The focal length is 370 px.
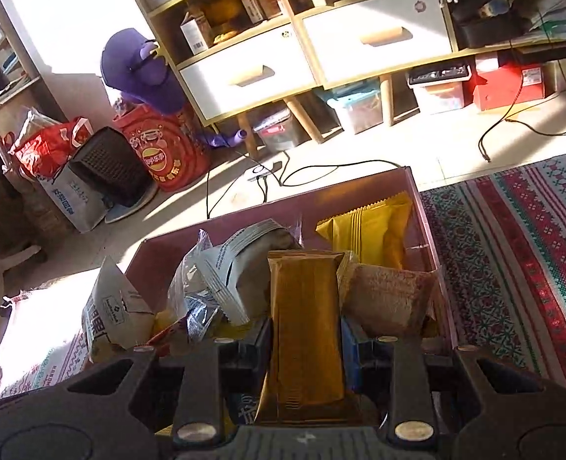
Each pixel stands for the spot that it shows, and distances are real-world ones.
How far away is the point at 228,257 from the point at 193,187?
1.066 m

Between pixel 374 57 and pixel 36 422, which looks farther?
pixel 374 57

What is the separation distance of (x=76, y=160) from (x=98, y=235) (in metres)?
0.304

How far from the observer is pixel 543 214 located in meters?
0.216

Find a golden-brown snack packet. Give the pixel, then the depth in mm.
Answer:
(306, 329), 128 mm

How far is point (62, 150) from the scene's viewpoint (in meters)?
1.233

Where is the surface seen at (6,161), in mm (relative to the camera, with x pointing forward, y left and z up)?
(1202, 1159, 291)

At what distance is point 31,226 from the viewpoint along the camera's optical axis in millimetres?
1484

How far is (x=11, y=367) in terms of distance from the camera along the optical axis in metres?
0.346

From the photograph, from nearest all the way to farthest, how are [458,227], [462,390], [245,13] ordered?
[462,390] < [458,227] < [245,13]

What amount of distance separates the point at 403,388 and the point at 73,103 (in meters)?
1.694

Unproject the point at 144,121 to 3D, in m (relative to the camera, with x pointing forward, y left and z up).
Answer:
(1.117, 0.457, 0.356)

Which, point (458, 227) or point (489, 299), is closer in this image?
point (489, 299)

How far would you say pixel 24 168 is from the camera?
1244 mm

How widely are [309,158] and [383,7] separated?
479mm

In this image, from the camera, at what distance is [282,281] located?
5.37 inches

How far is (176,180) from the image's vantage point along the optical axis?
1252mm

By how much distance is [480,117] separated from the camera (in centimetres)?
87.1
